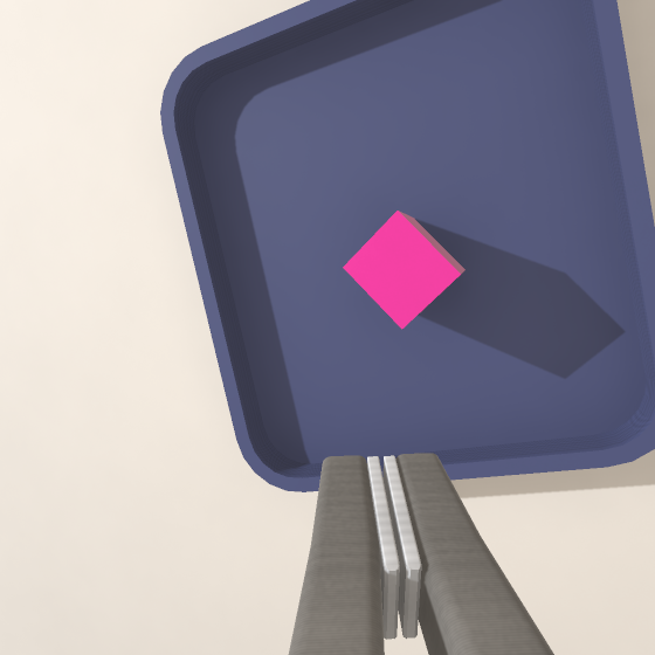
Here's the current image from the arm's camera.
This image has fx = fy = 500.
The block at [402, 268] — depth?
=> About 189 mm.
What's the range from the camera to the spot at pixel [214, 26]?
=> Depth: 248 mm.
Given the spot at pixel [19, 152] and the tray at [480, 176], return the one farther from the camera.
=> Probably the spot at pixel [19, 152].
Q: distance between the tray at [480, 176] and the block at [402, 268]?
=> I'd say 66 mm.
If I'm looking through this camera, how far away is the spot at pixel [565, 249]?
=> Roughly 213 mm from the viewpoint.
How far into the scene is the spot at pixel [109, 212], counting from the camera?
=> Depth: 282 mm.
